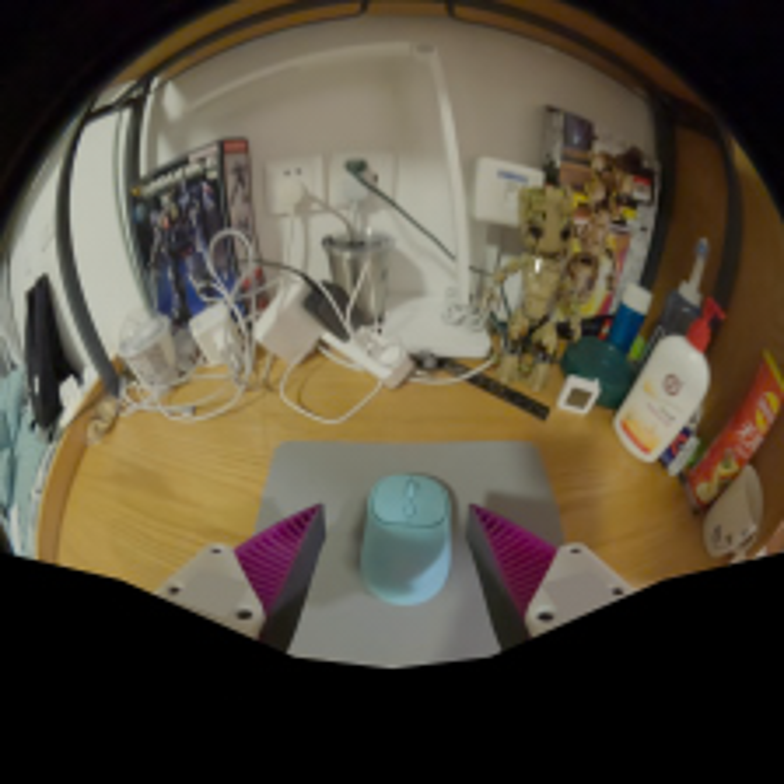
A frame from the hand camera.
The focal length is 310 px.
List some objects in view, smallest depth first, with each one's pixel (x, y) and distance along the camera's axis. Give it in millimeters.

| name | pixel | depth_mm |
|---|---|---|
| gray mouse pad | [341, 621] | 173 |
| light blue computer mouse | [407, 526] | 201 |
| Groot figurine | [547, 211] | 258 |
| robot model box | [180, 204] | 274 |
| small white square device | [579, 393] | 310 |
| blue bottle | [635, 302] | 318 |
| metal cup | [372, 253] | 337 |
| white power strip | [369, 348] | 347 |
| black ruler | [484, 383] | 356 |

